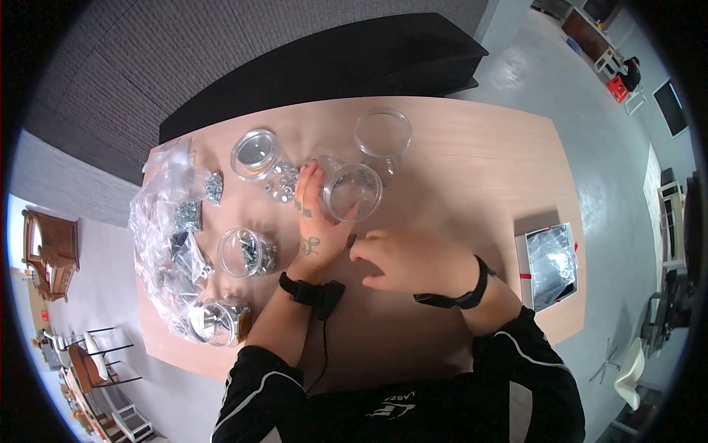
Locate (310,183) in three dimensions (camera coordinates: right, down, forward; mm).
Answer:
(-61, -62, 301)

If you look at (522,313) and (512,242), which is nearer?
(522,313)

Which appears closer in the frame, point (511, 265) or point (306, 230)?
point (306, 230)

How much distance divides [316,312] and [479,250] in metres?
0.340

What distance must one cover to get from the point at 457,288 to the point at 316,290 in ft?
0.732

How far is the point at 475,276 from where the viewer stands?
0.237 metres

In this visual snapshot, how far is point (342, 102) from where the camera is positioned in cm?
46.9

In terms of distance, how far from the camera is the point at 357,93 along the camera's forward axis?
3.143 ft

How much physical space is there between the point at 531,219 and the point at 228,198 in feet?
2.266

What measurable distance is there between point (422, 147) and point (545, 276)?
410mm

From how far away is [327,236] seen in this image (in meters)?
0.344

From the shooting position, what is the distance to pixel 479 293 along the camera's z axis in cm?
24.3

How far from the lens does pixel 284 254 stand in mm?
426

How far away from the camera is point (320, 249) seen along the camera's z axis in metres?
0.350

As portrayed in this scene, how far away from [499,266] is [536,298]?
5.29 inches

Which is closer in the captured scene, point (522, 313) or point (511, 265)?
point (522, 313)

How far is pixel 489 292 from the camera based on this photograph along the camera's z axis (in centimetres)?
29.5

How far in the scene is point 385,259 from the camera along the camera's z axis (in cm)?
26.4

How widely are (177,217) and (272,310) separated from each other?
33.7 cm

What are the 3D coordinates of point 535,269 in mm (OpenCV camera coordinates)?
(398, 89, 379)

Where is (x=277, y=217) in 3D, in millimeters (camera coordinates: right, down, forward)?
(-153, -22, 431)
